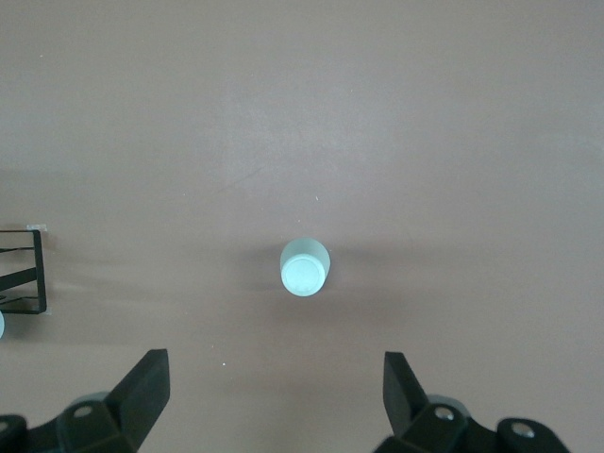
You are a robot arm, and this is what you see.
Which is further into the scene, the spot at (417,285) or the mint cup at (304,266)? the spot at (417,285)
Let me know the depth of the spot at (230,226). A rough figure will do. 55 centimeters
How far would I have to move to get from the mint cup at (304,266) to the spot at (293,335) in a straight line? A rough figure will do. 16 centimeters
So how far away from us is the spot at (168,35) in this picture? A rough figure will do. 52 centimeters
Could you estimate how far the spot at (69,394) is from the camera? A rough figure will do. 59 centimeters
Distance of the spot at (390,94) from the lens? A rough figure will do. 52 centimeters
